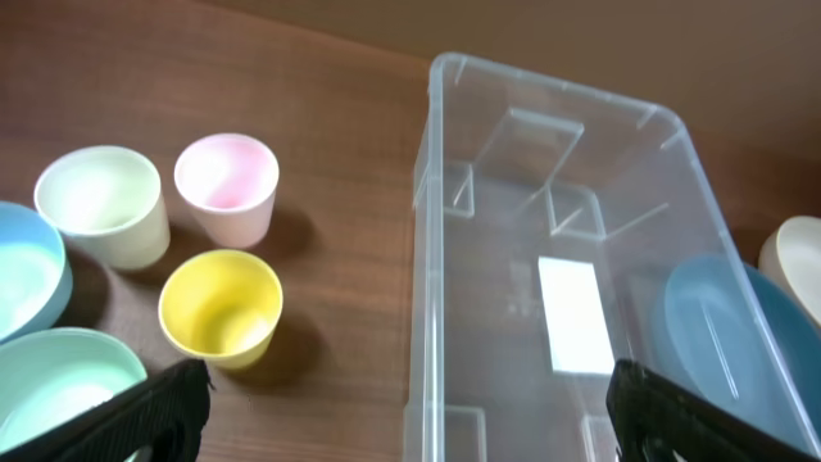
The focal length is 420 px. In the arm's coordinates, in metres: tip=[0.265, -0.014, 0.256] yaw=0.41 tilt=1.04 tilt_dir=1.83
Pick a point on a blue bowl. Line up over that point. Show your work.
Blue bowl: at (35, 271)
Spot straight below the gripper: (323, 457)
Offset right in the picture ≈ -0.244 m
Offset up in the picture ≈ 0.124 m
Picture right, in the arm's axes = (cos(yaw), sin(yaw)) = (cos(0.41), sin(0.41)) = (0.917, 0.399)
Picture up, in the arm's axes = (-sin(yaw), cos(yaw)) = (-0.399, 0.917)
Move = offset right × picture right + offset up × picture up = -0.244 × (0.917, 0.399) + 0.124 × (-0.399, 0.917) = (-0.273, 0.016) m
Target = tip + move = (0.265, -0.014) + (-0.273, 0.016) = (-0.008, 0.002) m
Distance to move = √((-0.273)² + 0.016²) = 0.273 m
Lined up to begin with (within 0.02 m)? 0.273 ≥ 0.02, so no
